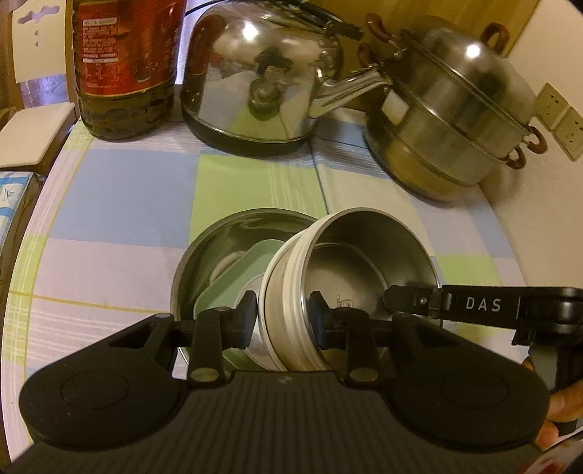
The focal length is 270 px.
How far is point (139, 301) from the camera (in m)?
0.23
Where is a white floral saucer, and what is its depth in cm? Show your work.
Location: (222, 268)
Edges: (209, 277), (239, 251)
Span in the image = √((239 − 209)² + (277 − 251)²) = 40 px
True span ≈ 4.0 cm
Depth = focal length × true span ÷ span in the image = 270 × 4.0 ÷ 40 = 27.0 cm
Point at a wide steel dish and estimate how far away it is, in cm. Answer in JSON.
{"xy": [233, 233], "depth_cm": 27.2}
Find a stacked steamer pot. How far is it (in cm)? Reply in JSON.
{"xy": [452, 124], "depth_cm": 32.0}
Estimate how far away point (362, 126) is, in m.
0.52
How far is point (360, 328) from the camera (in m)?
0.09
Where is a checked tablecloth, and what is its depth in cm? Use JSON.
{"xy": [124, 197], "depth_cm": 28.6}
